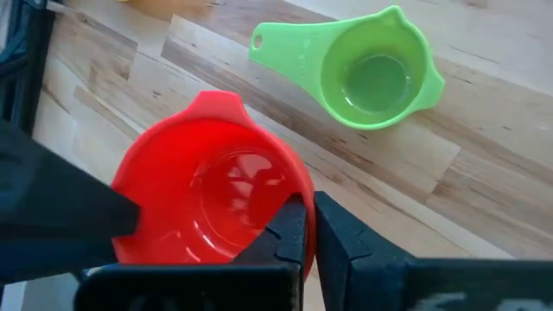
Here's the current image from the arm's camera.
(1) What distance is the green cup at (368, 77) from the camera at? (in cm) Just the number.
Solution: 19.3
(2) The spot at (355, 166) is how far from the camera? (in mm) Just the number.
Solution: 206
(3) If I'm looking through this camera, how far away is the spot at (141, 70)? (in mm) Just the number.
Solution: 305
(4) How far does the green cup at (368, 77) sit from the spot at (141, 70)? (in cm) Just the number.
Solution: 24.5
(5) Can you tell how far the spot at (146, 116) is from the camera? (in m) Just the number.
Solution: 0.307
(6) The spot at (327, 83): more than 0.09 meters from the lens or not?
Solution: yes
